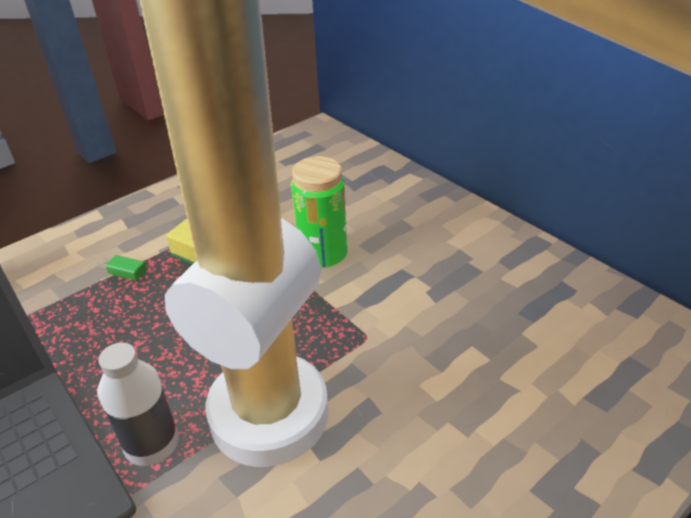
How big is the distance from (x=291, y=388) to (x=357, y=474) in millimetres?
103

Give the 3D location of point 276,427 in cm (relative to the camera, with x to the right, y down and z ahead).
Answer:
(-6.5, 15.8, 60.7)

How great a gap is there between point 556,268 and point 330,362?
32.0 centimetres

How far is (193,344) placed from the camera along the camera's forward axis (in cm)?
54.1

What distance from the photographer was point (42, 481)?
0.600 metres

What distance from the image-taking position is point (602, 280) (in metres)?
0.795

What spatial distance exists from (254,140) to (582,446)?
1.420ft

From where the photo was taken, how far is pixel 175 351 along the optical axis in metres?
0.733

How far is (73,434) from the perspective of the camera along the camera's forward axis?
638mm

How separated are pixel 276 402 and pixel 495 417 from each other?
0.223 m

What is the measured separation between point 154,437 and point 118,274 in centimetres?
29.4

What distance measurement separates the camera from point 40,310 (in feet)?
2.606

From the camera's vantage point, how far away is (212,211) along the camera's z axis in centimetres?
45.0

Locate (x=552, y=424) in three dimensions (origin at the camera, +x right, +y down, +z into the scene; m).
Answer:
(0.206, 0.164, 0.639)

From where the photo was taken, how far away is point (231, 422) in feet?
2.012

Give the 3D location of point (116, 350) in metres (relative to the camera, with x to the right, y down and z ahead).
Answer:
(-0.199, 0.080, 0.565)

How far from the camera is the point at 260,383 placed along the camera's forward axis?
57.1 cm

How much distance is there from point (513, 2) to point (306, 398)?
1.678 ft
